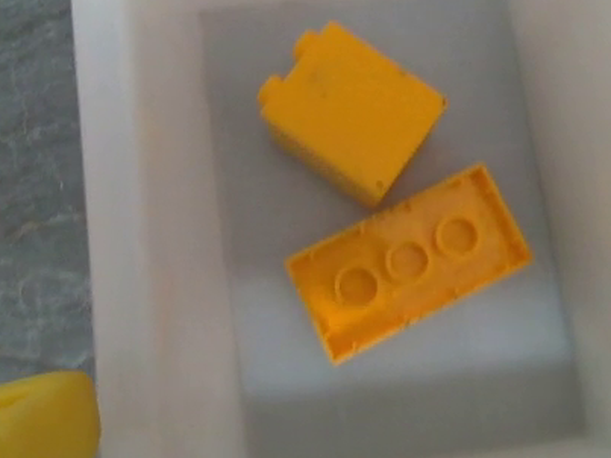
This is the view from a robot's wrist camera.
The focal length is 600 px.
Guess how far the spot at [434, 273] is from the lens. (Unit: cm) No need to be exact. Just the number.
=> 17
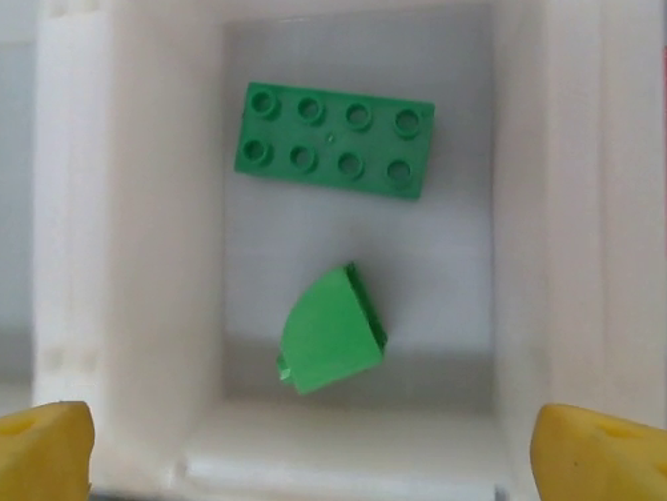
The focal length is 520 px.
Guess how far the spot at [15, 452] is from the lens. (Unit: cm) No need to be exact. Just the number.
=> 7
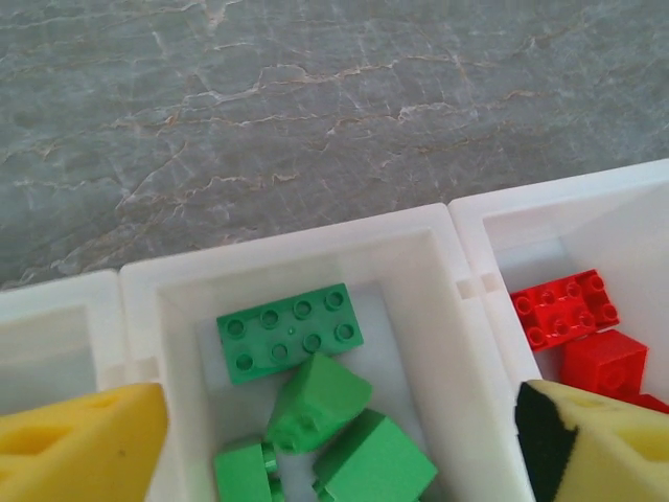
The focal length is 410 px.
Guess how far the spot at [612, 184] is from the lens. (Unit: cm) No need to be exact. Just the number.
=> 17
